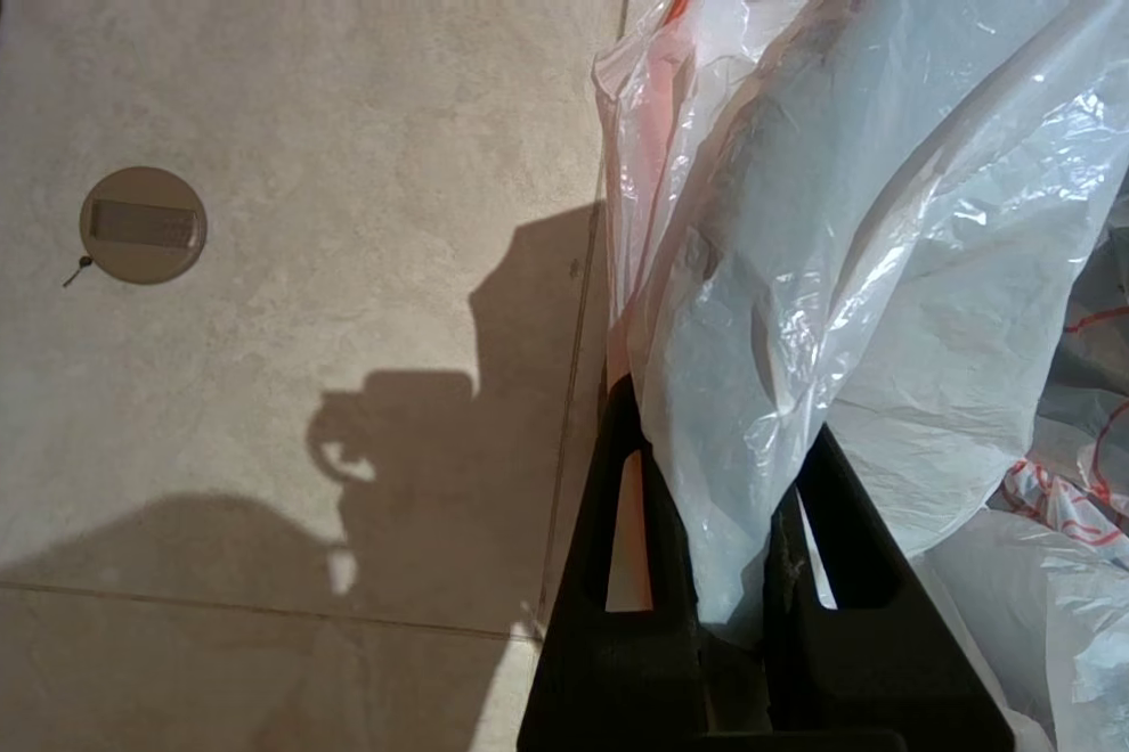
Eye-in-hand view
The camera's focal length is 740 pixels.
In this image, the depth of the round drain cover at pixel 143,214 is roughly 0.371 meters.
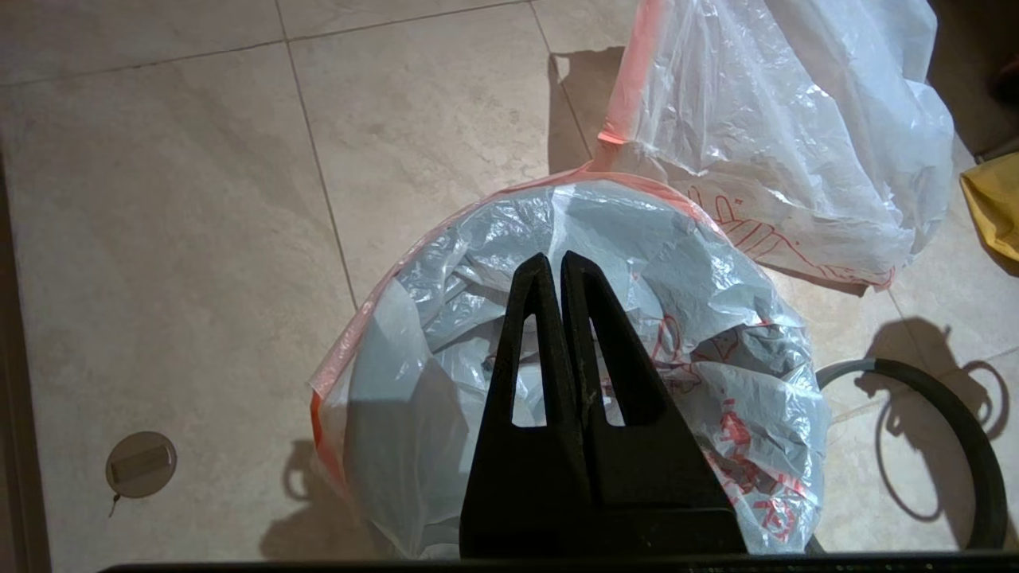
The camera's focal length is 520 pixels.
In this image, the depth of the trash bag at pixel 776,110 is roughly 0.420 meters.
